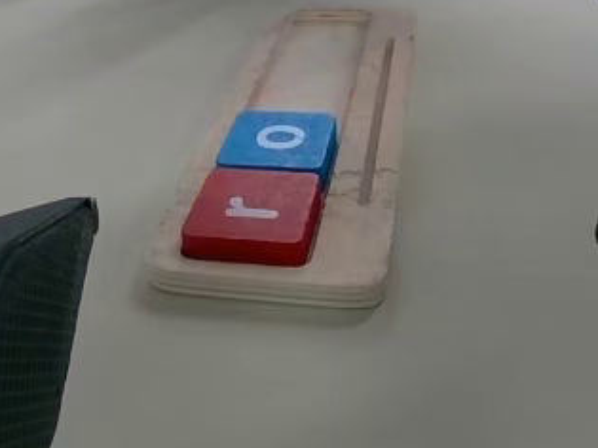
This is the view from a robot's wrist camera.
would the small red block at (251, 215) be more than 6 centimetres across No
Need the farther of the wooden tray at (340, 63) and the blue block at (289, 141) from the camera. wooden tray
What's the camera's distance to the small red block at (251, 215)? (Unit: cm) Just the number. 18.5
